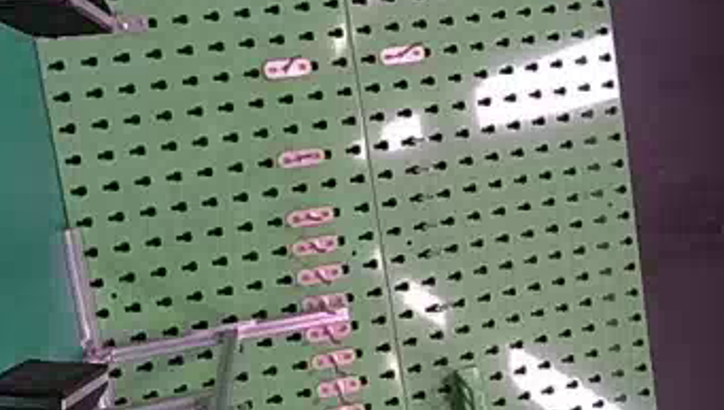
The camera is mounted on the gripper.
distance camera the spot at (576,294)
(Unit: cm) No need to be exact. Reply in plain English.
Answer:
It's 90 cm away.
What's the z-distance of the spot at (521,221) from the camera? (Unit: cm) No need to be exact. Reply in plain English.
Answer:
About 87 cm.
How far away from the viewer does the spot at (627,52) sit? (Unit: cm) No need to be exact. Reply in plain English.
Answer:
Close to 96 cm.
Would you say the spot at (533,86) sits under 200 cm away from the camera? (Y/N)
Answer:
Y
